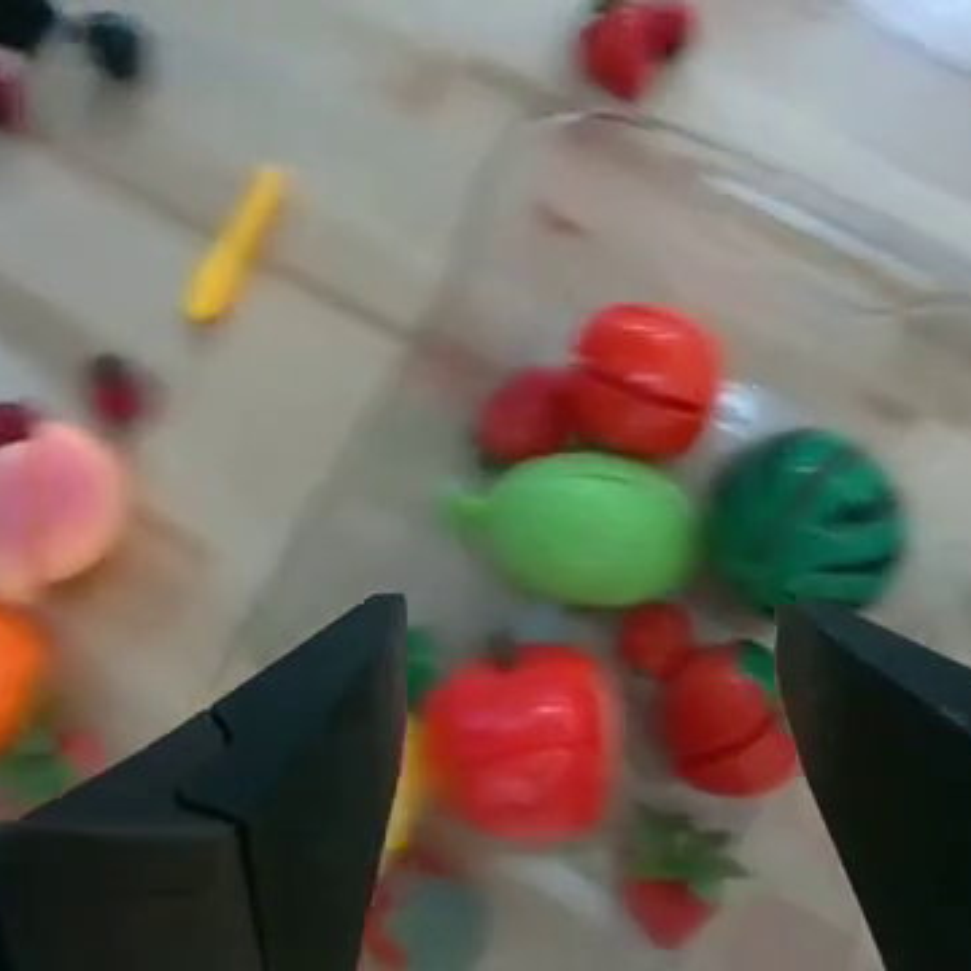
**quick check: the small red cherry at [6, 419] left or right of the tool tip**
left

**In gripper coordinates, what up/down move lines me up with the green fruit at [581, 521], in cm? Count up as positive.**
-5

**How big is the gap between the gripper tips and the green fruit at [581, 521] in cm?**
16

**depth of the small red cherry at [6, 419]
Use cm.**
29

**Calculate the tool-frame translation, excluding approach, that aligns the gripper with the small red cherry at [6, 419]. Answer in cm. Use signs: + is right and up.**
(-19, -3)

